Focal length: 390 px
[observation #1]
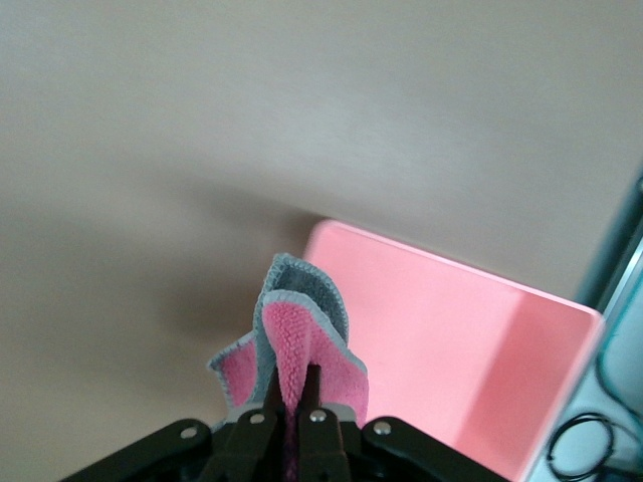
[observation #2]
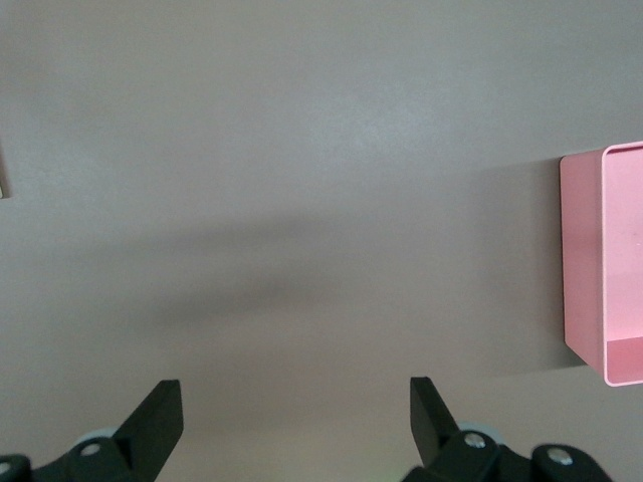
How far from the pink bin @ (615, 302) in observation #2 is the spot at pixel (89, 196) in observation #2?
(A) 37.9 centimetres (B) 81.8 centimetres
B
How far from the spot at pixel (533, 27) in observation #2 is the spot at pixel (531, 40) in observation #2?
1.7 centimetres.
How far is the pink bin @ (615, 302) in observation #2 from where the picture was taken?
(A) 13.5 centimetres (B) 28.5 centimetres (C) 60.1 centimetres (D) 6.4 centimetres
C
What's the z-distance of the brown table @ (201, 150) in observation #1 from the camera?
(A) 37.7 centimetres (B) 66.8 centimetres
A
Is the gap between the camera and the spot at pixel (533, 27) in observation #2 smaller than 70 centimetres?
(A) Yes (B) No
A
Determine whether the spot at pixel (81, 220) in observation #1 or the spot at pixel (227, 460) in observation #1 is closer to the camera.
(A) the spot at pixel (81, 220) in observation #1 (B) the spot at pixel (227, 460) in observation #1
B
